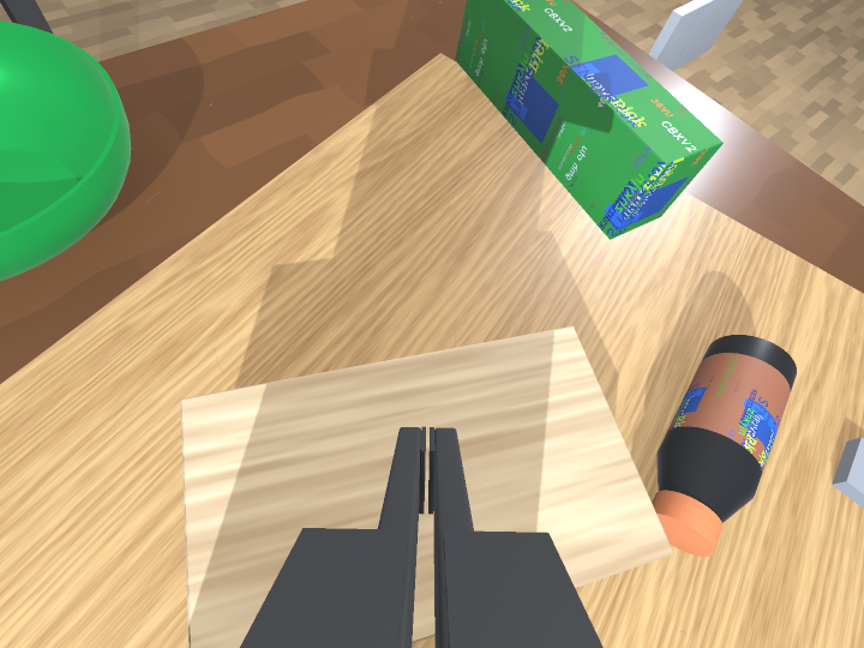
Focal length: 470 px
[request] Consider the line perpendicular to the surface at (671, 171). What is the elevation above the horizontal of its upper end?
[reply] About 0 degrees
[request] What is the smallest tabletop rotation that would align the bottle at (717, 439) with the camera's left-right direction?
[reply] About 53 degrees
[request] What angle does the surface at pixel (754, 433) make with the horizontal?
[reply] About 10 degrees
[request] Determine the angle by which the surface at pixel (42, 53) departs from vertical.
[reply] About 8 degrees
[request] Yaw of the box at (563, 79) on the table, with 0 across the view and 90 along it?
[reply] About 60 degrees
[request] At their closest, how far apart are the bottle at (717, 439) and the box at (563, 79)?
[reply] About 9.4 centimetres
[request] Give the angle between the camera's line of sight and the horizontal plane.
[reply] About 60 degrees
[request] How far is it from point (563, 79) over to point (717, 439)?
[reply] About 23.8 centimetres
